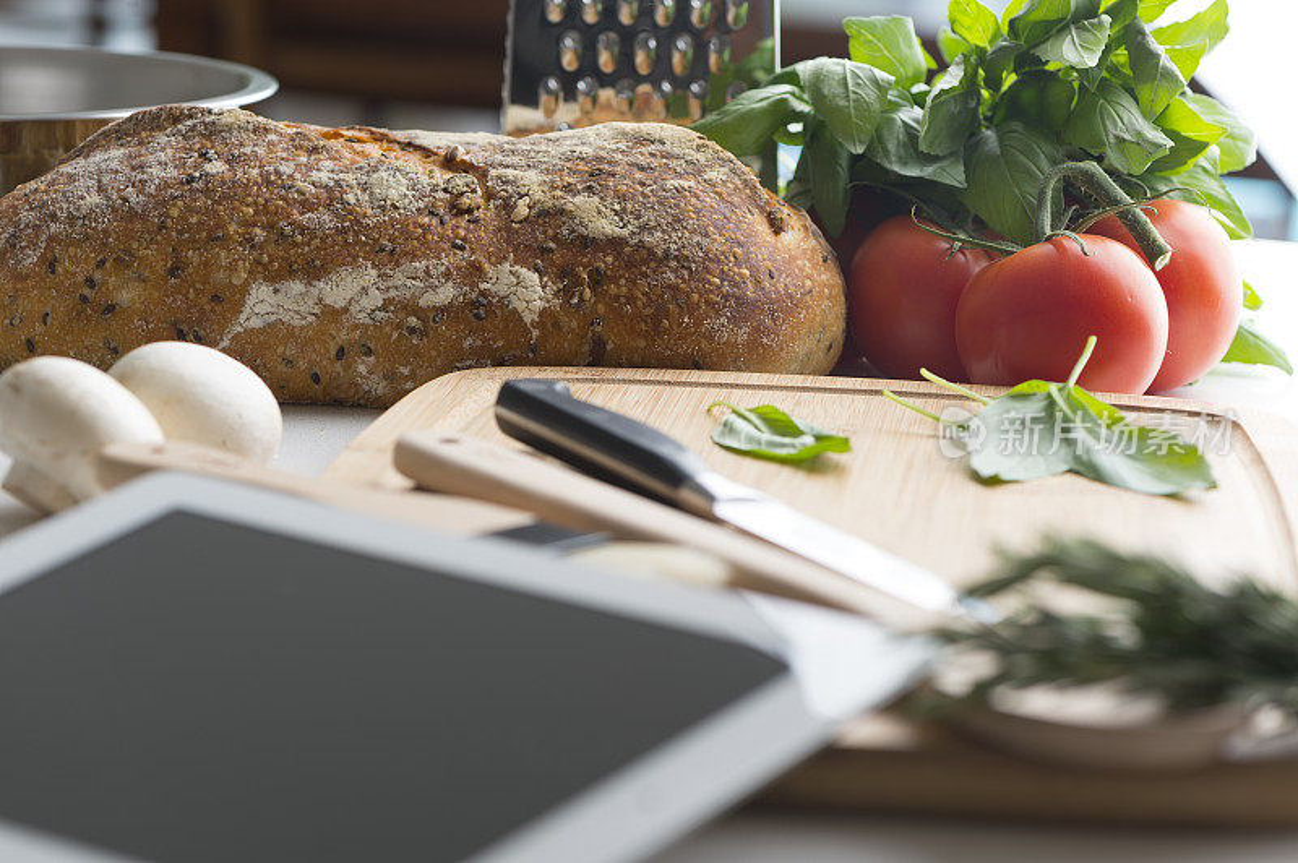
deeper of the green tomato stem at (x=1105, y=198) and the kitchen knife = green tomato stem
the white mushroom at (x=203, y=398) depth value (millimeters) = 616
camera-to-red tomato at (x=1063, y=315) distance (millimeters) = 717
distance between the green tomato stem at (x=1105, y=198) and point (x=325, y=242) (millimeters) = 276
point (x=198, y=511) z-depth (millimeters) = 517
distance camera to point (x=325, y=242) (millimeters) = 727
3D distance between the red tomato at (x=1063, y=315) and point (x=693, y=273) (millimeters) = 128
